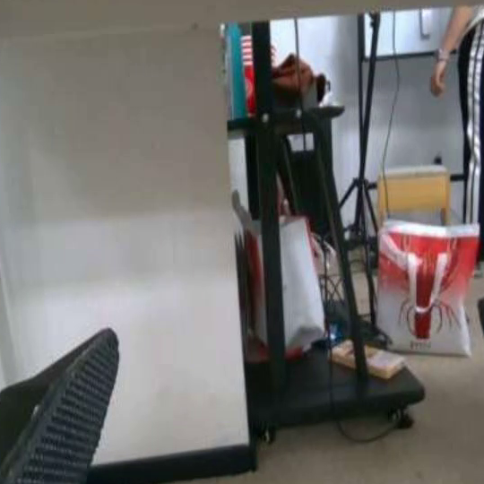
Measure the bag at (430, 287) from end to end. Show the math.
True size ≈ 26.1 cm
Edges: (378, 285), (467, 290)
Apparent size = √((467 − 378)² + (290 − 285)²) = 89 px
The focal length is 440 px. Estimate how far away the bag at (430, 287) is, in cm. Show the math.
Depth = focal length × true size ÷ apparent size = 440 × 26.1 ÷ 89 = 129.0 cm
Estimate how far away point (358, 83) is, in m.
2.643
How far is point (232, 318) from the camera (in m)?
0.893
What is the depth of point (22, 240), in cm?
82.1
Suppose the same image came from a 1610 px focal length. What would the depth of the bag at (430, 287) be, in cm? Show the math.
Depth = focal length × true size ÷ apparent size = 1610 × 26.1 ÷ 89 = 472.1 cm
